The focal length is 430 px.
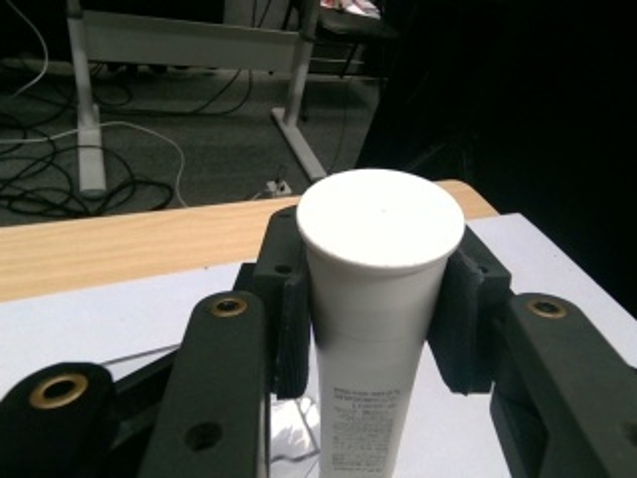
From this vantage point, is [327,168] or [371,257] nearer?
[371,257]

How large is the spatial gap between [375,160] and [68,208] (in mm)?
912

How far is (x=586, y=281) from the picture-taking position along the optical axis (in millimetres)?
461

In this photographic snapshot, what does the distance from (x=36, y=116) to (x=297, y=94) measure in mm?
889

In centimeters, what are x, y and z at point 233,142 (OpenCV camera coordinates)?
(-31.5, -36.1, 162.4)

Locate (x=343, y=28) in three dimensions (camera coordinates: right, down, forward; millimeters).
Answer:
(90, -758, 1551)

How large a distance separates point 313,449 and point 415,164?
115.0cm

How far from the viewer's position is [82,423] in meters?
0.053

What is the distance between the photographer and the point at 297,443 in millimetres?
263

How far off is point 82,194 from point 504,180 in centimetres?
114.5

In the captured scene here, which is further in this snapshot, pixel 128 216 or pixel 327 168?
pixel 327 168

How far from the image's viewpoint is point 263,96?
76.02 inches

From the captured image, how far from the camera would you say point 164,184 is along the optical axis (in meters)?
1.374

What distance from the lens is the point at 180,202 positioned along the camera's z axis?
4.371 feet

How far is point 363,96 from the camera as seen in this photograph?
217.3 cm

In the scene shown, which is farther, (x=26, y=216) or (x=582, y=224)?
(x=26, y=216)

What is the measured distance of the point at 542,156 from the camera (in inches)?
35.08

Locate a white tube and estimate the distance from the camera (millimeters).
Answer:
(373,299), 80 millimeters
